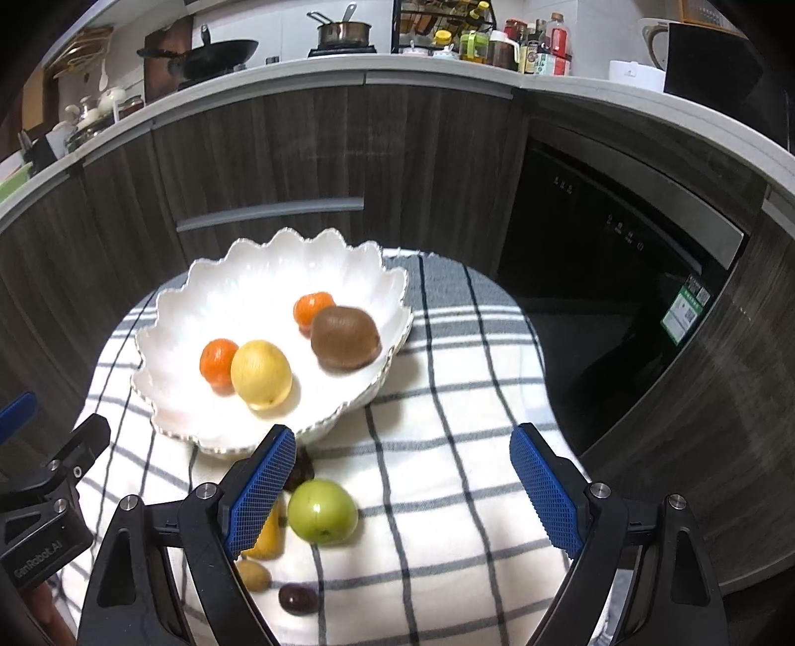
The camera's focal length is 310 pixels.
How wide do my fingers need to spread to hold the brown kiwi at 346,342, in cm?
6.2 centimetres

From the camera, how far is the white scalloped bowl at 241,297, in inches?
13.3 inches

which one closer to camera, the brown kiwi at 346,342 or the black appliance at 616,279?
the brown kiwi

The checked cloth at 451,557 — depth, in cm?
18.0 centimetres

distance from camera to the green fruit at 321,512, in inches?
6.6 inches

